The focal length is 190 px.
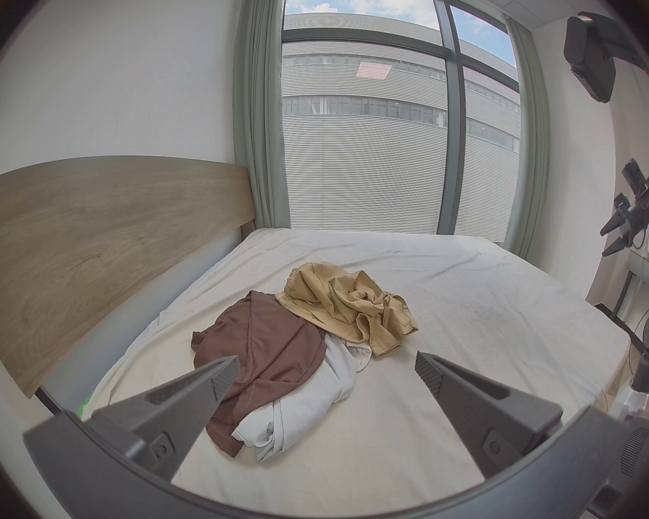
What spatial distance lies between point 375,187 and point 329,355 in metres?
1.391

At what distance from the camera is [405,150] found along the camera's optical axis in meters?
1.339

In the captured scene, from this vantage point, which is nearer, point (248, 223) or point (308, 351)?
point (308, 351)

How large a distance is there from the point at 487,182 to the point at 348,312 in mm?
1826

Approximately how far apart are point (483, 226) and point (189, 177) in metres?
2.203

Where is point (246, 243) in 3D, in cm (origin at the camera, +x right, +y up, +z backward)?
(-46.8, 9.5, -108.5)

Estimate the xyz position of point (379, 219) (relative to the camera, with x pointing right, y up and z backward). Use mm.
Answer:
(460, 335, -1543)

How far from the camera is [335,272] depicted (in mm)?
559

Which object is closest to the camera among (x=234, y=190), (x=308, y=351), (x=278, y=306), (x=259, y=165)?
(x=308, y=351)

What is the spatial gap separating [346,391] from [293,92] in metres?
1.784

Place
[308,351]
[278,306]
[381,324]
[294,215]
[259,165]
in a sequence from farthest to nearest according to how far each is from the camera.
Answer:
[294,215]
[259,165]
[278,306]
[381,324]
[308,351]

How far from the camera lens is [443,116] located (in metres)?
1.207

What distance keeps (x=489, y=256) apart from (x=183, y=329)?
1.534 m

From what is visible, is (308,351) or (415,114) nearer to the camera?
(308,351)

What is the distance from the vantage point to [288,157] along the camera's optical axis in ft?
4.452

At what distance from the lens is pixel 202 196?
2.463 feet

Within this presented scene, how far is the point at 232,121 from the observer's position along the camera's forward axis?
109.0 centimetres

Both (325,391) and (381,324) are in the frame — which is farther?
(381,324)

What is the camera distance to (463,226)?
1.465m

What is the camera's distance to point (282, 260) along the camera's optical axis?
2.855 feet

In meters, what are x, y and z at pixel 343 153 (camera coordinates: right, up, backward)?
(0.148, 0.821, -1.360)

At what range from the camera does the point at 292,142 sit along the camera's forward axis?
1319mm

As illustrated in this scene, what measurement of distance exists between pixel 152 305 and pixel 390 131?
1.780 m
